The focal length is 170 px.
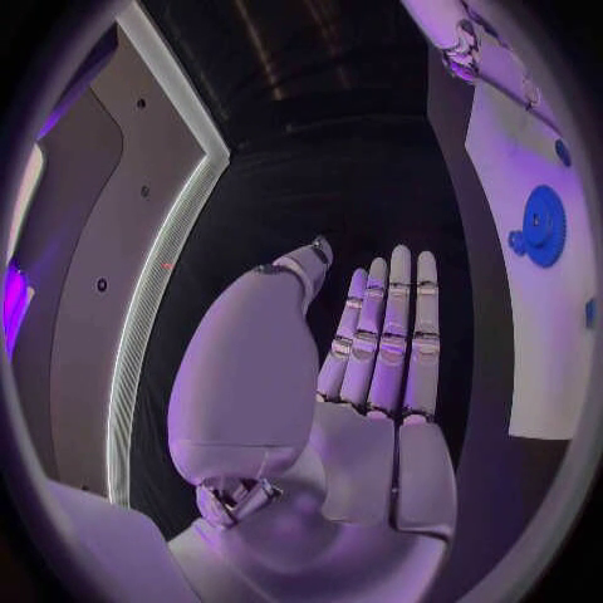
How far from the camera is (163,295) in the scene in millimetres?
910

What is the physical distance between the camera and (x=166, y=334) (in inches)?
31.14

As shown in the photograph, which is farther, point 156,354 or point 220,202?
point 220,202

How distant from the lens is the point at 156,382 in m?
0.716

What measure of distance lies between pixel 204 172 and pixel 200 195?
0.160 metres

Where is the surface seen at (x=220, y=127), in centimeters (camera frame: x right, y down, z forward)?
(-70.6, -117.5, 104.7)

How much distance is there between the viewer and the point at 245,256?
779 mm

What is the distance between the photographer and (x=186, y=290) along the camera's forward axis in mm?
837

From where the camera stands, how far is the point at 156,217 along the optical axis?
0.813 meters

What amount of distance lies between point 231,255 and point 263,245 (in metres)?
0.176

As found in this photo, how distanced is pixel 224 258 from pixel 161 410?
0.764 metres

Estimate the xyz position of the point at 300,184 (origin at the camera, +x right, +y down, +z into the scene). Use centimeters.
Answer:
(-1.7, -50.2, 83.1)

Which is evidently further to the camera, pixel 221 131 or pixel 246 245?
pixel 221 131

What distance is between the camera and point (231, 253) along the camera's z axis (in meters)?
0.802

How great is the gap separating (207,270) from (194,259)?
190 millimetres

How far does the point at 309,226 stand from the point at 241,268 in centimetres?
35.6

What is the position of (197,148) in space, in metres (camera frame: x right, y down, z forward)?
(-0.828, -0.952, 0.970)

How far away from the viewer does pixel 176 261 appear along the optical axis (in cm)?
97.5

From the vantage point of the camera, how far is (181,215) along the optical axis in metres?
0.967

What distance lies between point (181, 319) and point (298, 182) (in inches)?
34.37
